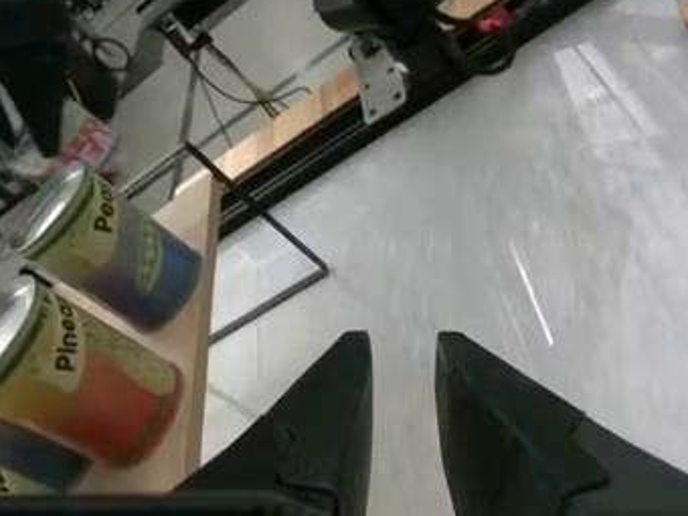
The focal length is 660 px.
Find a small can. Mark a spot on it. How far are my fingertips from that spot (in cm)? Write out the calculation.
Where the fingertips would meet: pixel (404, 360), depth ≈ 11.0 cm
Small can: pixel (51, 371), depth ≈ 30.9 cm
Ahead = object depth - fingertip depth = 30.9 - 11.0 = 19.9 cm
Right of the fingertips ≈ -14.8 cm
Down from the fingertips ≈ 4.0 cm
Straight-line distance = sqrt(ahead^2 + right^2 + down^2) = sqrt(19.9^2 + (-14.8)^2 + 4.0^2) = 25.1 cm
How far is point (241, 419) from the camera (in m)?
0.55
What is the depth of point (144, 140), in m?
3.64
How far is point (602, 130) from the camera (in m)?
0.49
